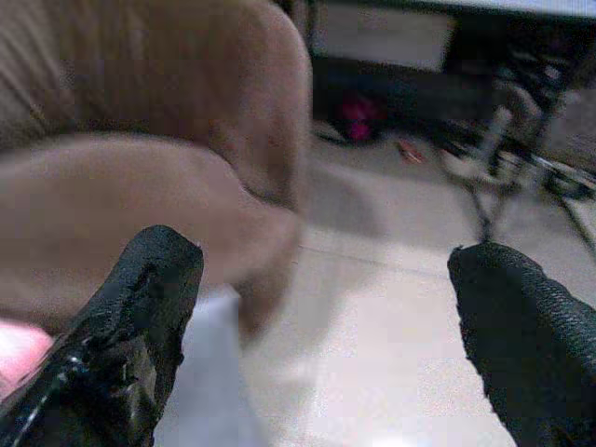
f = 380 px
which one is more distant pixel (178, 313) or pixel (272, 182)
Pixel (272, 182), it's more distant.
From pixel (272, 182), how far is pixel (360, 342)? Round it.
approx 19 inches
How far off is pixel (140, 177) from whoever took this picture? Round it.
It's about 31 inches away.
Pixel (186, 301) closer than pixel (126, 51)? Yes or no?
Yes.
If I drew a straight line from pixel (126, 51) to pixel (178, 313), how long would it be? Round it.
Somewhere around 37 inches.
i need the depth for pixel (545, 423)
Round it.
Pixel (545, 423) sits about 3 inches away.
